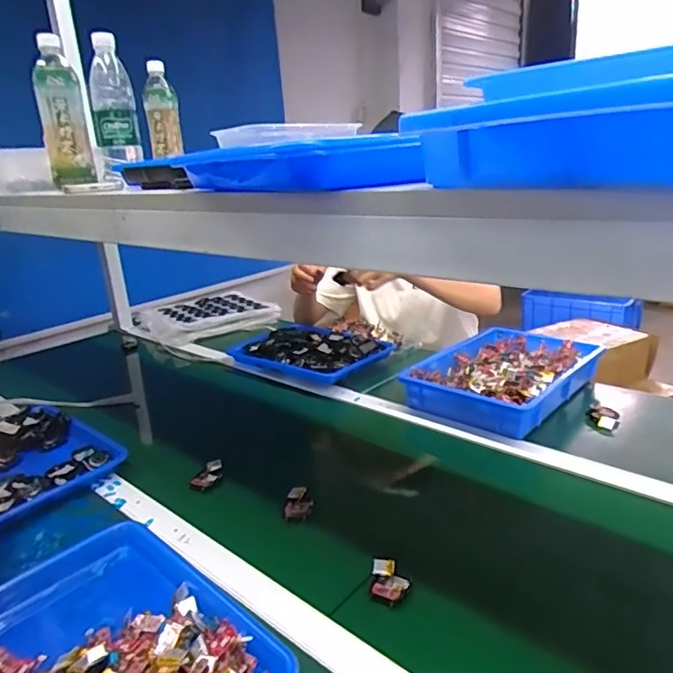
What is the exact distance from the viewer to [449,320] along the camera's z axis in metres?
1.28

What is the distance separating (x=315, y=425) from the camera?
1232 mm

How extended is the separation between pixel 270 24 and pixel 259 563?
218.3cm

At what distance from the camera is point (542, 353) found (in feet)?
3.53

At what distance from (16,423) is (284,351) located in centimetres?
50.4

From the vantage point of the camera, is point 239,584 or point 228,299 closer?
point 239,584

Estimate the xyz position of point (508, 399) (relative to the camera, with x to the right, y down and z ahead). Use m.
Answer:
(0.270, 0.099, 0.845)

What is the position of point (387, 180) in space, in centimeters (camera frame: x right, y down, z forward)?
(3.2, -9.9, 34.3)

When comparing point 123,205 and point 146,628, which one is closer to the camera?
point 146,628

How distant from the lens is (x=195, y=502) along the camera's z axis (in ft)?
2.45

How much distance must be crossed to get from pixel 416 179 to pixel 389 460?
0.99 m

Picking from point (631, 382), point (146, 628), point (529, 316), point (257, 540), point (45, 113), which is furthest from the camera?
point (529, 316)

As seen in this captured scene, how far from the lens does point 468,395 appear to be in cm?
85.5

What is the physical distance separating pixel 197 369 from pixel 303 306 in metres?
0.36

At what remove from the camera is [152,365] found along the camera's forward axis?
1.47 meters

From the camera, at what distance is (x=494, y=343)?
107.1 cm

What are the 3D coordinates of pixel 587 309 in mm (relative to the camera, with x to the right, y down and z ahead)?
(1215, -131, 2613)

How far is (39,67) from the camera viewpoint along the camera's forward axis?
0.73 metres

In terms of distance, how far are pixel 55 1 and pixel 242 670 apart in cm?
130.7

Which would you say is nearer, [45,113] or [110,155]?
[45,113]

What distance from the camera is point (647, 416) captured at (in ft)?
7.15

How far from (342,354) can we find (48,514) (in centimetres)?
58.9

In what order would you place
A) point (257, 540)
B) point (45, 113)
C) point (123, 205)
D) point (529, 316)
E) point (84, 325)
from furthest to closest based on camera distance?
point (529, 316), point (84, 325), point (45, 113), point (257, 540), point (123, 205)
